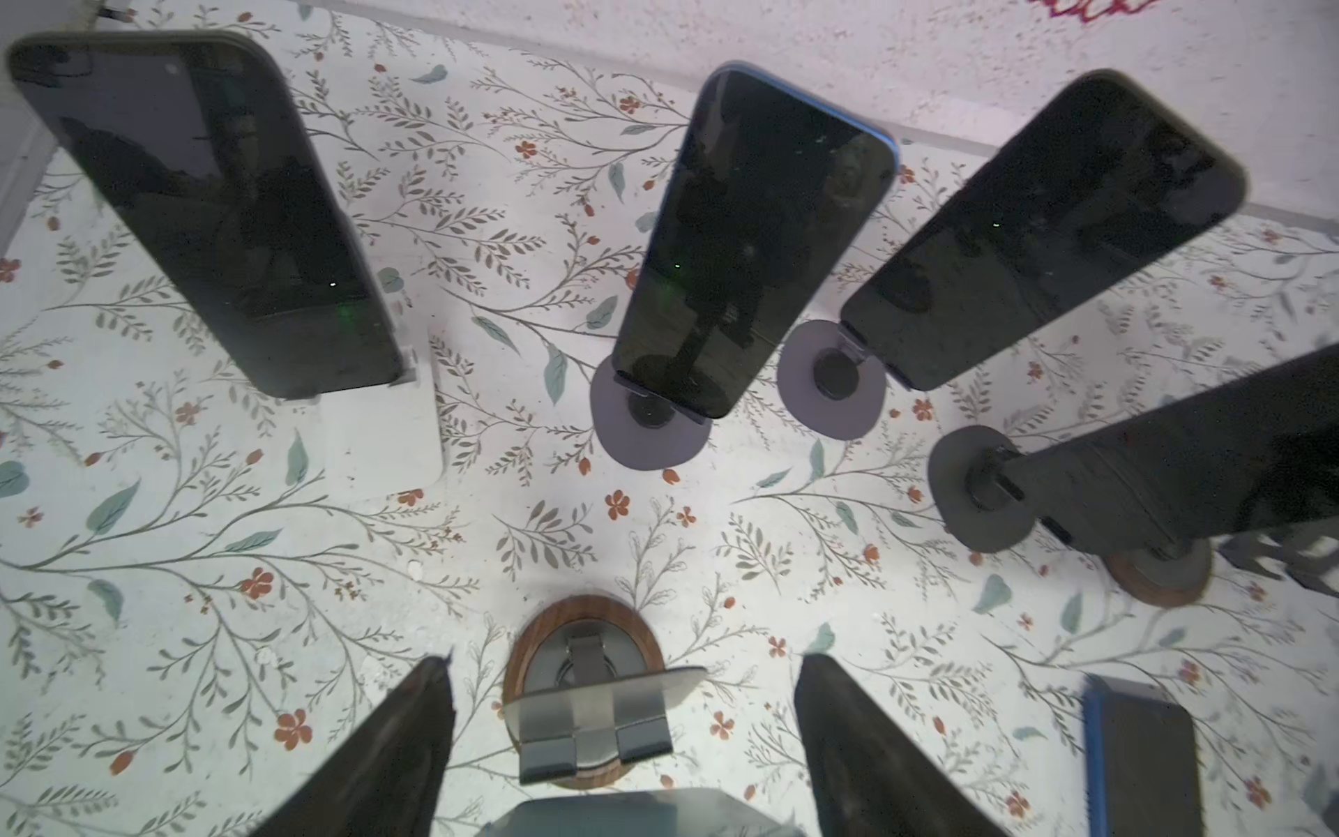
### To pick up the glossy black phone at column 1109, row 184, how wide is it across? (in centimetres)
About 7.1 centimetres.

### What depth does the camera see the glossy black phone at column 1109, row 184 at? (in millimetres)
Around 181 millimetres.

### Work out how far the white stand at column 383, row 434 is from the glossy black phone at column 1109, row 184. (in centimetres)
About 35.9 centimetres apart.

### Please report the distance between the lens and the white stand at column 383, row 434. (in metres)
Approximately 0.278 metres.

